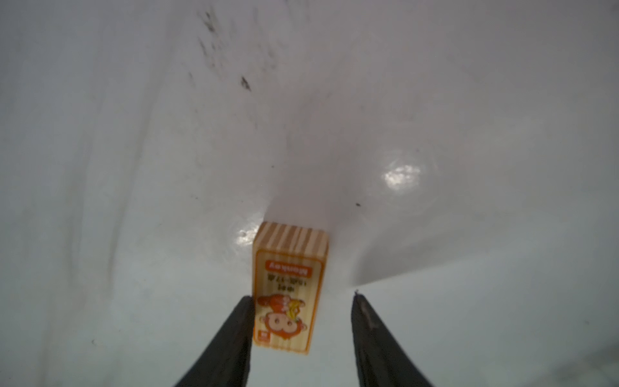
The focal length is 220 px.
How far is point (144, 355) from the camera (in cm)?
15.0
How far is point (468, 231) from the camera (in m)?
0.086
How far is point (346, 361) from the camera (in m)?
0.128
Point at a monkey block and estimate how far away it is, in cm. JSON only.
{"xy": [291, 249], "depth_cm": 8.1}
